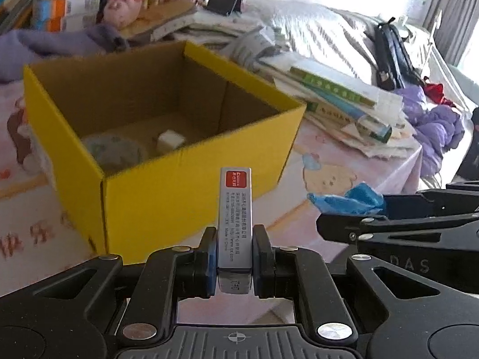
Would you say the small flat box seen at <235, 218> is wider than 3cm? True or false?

False

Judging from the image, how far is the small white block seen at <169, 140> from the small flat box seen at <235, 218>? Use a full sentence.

The real-world distance between the small white block seen at <169, 140> and the small flat box seen at <235, 218> is approximately 28.8cm.

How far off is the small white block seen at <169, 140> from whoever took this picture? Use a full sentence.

The small white block seen at <169, 140> sits 40.9cm from the camera.

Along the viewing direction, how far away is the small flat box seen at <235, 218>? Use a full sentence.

The range from the camera to the small flat box seen at <235, 218> is 13.7cm.

